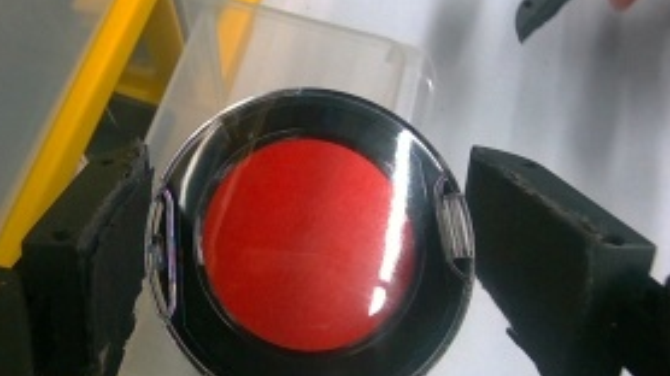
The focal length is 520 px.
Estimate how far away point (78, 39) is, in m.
0.146
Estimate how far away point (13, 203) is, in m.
0.127
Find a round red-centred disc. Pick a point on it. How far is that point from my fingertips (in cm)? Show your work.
Where the fingertips would meet: at (310, 179), depth ≈ 11.2 cm
Round red-centred disc: at (307, 227), depth ≈ 8.4 cm
Ahead = object depth - fingertip depth = 8.4 - 11.2 = -2.8 cm
Right of the fingertips ≈ -0.3 cm
Down from the fingertips ≈ 0.6 cm
Distance = √(ahead² + right² + down²) = √((-2.8)² + (-0.3)² + 0.6²) = 2.9 cm
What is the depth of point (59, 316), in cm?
6.7
